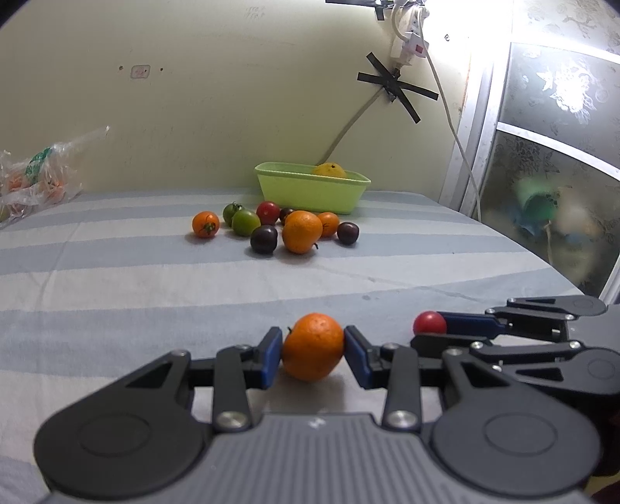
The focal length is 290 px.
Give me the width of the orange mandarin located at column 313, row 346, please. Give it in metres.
0.029 metres
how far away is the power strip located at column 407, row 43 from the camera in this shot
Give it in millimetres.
425 millimetres
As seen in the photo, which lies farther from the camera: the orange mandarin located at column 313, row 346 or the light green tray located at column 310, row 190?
the light green tray
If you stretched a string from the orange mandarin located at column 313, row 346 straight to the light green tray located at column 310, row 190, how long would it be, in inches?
11.8 inches
